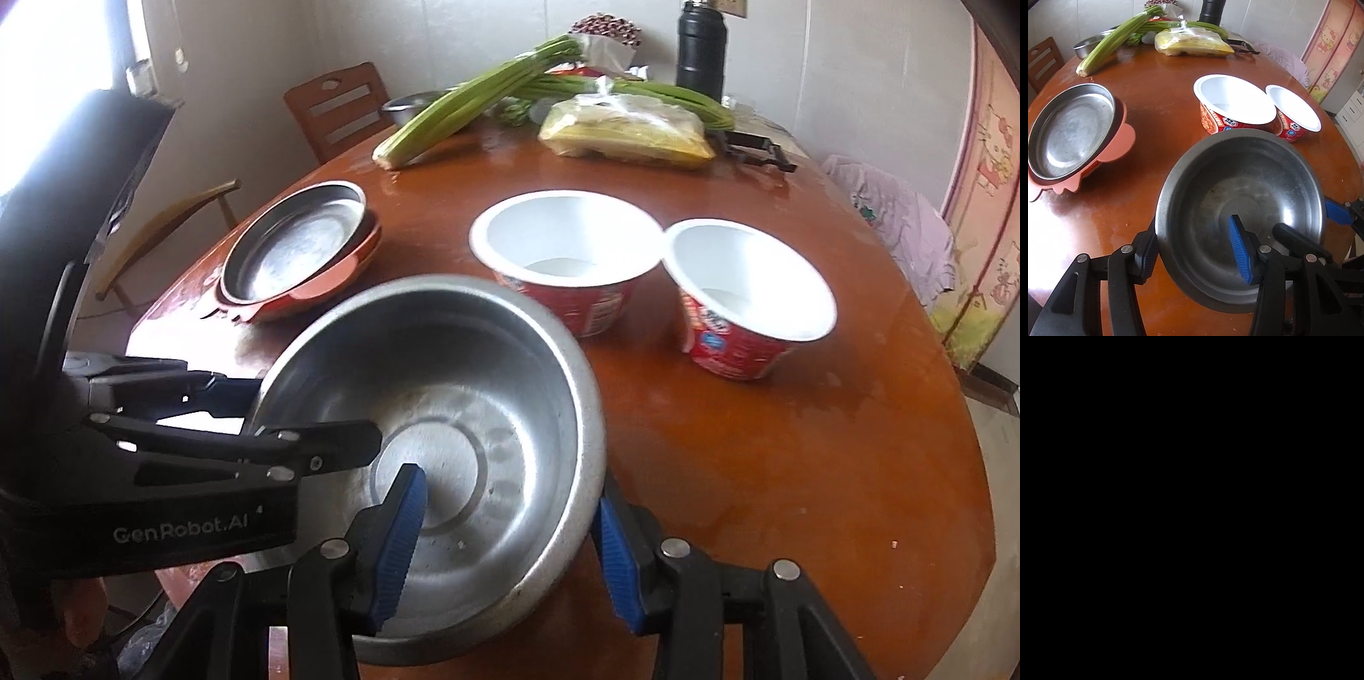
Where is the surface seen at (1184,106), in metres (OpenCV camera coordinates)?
(-0.018, -0.096, 0.235)

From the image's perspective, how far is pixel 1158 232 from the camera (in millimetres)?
92

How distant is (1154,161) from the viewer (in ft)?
0.58

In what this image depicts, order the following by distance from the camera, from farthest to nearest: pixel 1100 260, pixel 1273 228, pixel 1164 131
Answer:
pixel 1164 131 > pixel 1273 228 > pixel 1100 260

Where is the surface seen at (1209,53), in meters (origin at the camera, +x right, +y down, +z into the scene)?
(0.034, -0.317, 0.353)

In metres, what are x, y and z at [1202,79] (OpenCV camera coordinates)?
(0.008, -0.117, 0.188)

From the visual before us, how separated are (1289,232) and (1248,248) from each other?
0.144ft

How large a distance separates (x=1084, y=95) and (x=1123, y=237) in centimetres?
19.6

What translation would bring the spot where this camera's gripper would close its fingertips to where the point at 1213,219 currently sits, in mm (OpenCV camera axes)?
(14, 4, 6)

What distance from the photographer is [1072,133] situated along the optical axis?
15.5 centimetres

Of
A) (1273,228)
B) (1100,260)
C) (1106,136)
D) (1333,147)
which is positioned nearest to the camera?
(1100,260)

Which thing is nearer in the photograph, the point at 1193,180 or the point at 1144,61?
the point at 1193,180

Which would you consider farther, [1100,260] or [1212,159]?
[1212,159]

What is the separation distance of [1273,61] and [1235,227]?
27.61 inches

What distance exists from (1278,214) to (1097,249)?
184 mm

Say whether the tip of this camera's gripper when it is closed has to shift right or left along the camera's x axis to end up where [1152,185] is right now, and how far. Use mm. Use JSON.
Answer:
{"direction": "left", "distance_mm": 48}

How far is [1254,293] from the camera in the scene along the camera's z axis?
0.09m

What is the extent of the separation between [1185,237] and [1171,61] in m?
0.38

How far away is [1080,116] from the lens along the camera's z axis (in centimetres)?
16.4

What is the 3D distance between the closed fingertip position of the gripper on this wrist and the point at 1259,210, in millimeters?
62

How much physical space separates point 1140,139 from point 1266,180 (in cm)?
15.4

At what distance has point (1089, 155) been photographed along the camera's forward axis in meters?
0.15

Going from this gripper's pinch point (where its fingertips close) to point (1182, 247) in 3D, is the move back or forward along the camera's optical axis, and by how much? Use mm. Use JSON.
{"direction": "back", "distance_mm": 21}

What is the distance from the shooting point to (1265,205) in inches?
5.69

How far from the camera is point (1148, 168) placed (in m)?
0.17

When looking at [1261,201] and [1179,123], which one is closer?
[1261,201]

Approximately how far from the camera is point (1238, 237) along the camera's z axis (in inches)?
3.50
